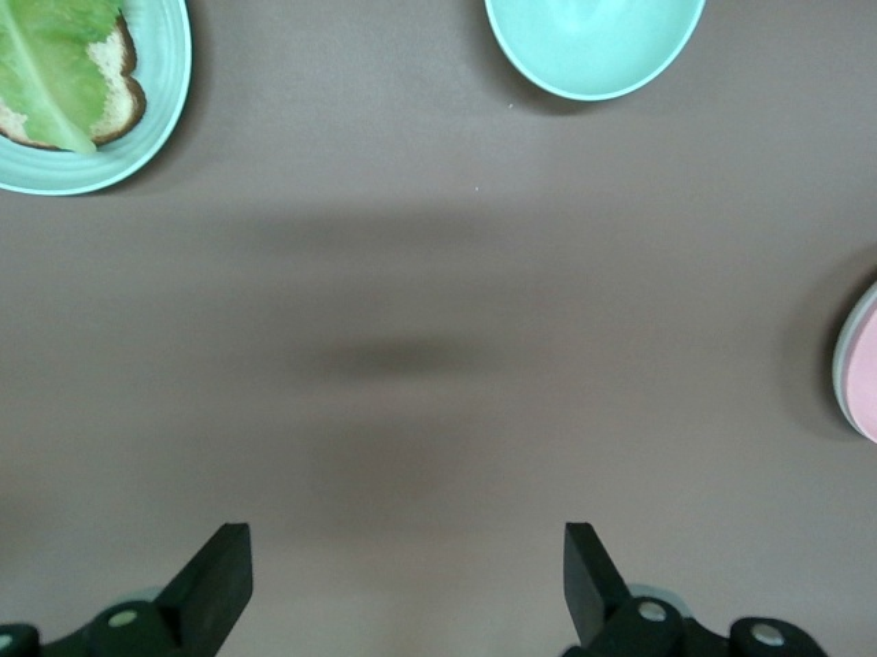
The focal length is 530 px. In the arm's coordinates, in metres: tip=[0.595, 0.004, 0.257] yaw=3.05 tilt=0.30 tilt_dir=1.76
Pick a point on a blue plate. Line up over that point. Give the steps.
Blue plate: pixel (156, 21)
Going straight down, the gripper lands at: (399, 290)
Offset right in the image ≈ -0.143 m
Offset up in the image ≈ 0.183 m
Image right, in the arm's axes = (cos(yaw), sin(yaw)) = (cos(3.05), sin(3.05)) = (-0.996, 0.091)
Image up, in the arm's axes = (-sin(yaw), cos(yaw)) = (-0.091, -0.996)
Move = offset right × image right + offset up × image up = -0.143 × (-0.996, 0.091) + 0.183 × (-0.091, -0.996) = (0.126, -0.195) m
Target = tip + move = (0.595, 0.004) + (0.126, -0.195) = (0.721, -0.191) m
Length of the move = √(0.126² + (-0.195)²) = 0.232 m
Lined up to begin with (within 0.02 m)? 0.232 ≥ 0.02, so no
